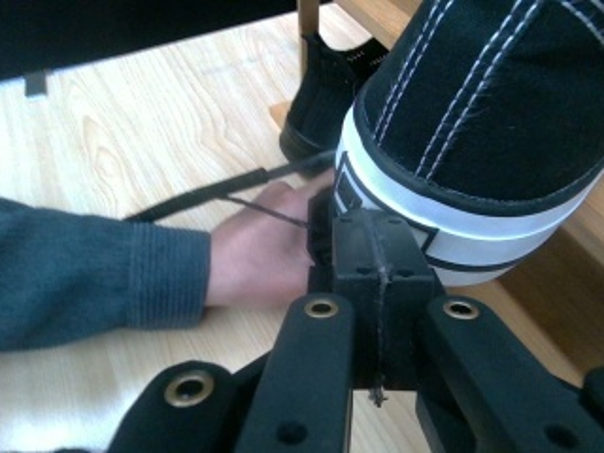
Query: What's the depth to pixel <93, 323> (centimetres)?
Result: Estimated at 25.7 centimeters.
Query: depth from camera for pixel <355, 27>
(Unit: centimetres)
Result: Close to 57.1 centimeters.
Query: Please identify which of pixel <584, 123> and pixel <370, 274> is nearest the camera.
Result: Pixel <370, 274> is the nearer one.
Query: Please determine whether pixel <565, 151> is closer to the camera than pixel <185, 221>. (Y/N)
Result: Y
Query: Pixel <121, 29> is less than 49 centimeters from camera, true? (Y/N)
Result: N
Query: Any idea how far pixel <93, 323> is from pixel <355, 27> (centimetres)?
Result: Estimated: 50.5 centimeters.
